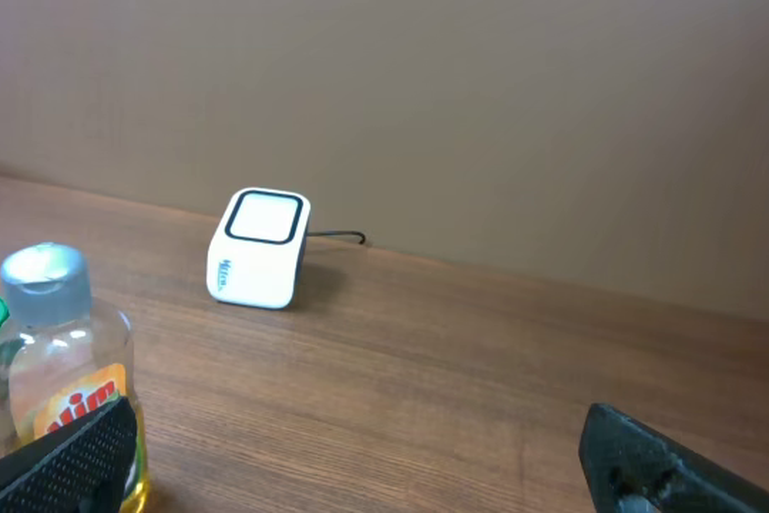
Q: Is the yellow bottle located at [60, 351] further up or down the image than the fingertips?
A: up
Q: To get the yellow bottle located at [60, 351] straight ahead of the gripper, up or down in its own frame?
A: down
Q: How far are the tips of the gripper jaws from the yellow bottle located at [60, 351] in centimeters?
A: approximately 16.3 centimeters
